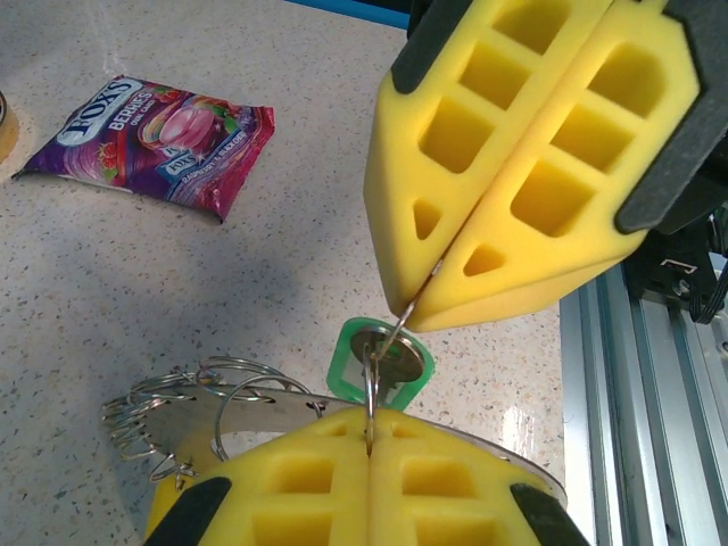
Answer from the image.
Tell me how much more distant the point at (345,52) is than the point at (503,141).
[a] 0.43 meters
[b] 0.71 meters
a
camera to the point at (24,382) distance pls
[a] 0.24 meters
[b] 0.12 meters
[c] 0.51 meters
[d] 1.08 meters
a
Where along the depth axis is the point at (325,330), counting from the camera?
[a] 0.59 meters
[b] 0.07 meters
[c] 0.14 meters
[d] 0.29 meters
d
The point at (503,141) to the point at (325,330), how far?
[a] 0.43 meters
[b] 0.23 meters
b
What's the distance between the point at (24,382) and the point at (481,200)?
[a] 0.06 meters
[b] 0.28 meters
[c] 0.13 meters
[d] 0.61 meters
b
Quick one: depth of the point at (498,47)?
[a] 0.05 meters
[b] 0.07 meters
b
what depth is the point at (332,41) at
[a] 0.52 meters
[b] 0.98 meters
a
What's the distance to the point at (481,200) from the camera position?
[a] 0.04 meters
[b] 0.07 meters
b
